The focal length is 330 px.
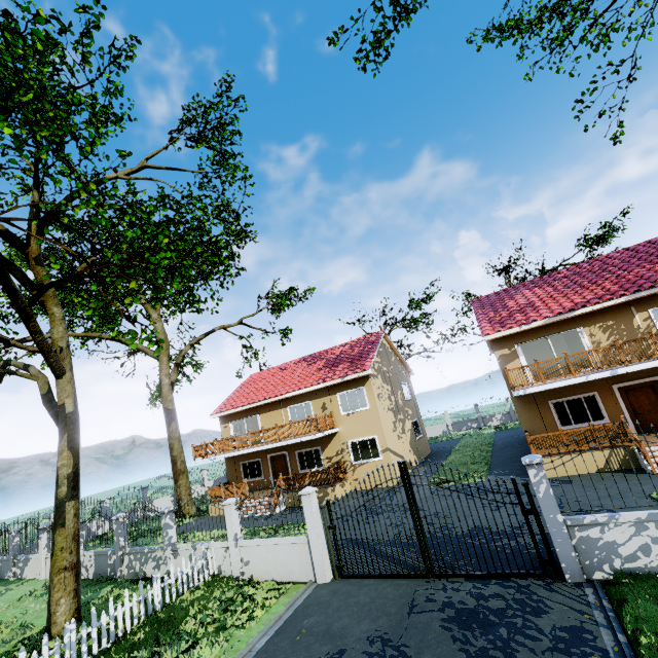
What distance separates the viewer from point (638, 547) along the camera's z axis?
675 cm

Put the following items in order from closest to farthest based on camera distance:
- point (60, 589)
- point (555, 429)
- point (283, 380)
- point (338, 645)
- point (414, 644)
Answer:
1. point (414, 644)
2. point (338, 645)
3. point (60, 589)
4. point (555, 429)
5. point (283, 380)

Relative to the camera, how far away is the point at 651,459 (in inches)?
483

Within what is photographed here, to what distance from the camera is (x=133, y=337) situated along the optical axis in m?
6.05

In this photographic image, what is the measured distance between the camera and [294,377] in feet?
80.0

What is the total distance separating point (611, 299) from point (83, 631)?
21.9 metres

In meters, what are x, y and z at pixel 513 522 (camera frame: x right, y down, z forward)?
(5.94, 6.24, 10.59)

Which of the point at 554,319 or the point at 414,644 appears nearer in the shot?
the point at 414,644

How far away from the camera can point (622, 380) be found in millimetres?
14906

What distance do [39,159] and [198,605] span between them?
16.3m

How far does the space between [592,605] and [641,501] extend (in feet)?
19.2

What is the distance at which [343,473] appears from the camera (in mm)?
20188

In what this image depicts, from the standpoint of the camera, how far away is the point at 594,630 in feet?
18.6

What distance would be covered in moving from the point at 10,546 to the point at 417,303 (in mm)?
41628

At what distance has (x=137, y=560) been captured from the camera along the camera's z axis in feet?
44.0

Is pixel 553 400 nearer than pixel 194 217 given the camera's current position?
No

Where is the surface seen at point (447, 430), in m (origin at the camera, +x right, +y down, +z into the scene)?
(12.76, 10.88, 35.34)

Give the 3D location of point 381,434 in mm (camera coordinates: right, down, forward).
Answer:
(3168, 6306, 19688)

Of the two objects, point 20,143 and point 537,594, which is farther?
point 537,594

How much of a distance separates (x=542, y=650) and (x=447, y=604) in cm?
211

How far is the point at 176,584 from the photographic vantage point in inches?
436

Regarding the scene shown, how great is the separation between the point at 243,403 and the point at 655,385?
23.2m

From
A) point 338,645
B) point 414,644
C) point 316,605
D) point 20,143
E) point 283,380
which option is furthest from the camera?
point 283,380
